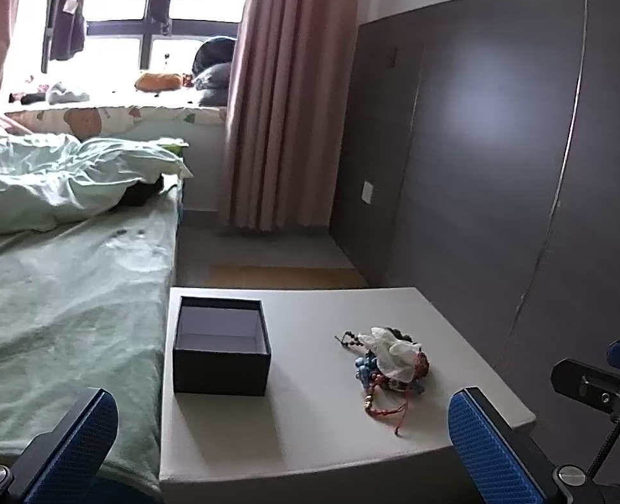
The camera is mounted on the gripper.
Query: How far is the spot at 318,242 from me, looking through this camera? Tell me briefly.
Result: The camera sees the spot at 318,242 at a depth of 2.122 meters.
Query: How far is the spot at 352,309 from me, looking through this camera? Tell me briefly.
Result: The camera sees the spot at 352,309 at a depth of 0.630 meters.
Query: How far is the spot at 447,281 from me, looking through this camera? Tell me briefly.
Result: The camera sees the spot at 447,281 at a depth of 1.180 meters.
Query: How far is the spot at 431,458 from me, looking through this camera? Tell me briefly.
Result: The camera sees the spot at 431,458 at a depth of 0.367 meters.
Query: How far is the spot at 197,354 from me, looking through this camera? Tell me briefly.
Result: The camera sees the spot at 197,354 at a depth of 0.382 meters.
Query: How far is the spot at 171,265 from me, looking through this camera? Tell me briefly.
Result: The camera sees the spot at 171,265 at a depth of 0.735 meters.
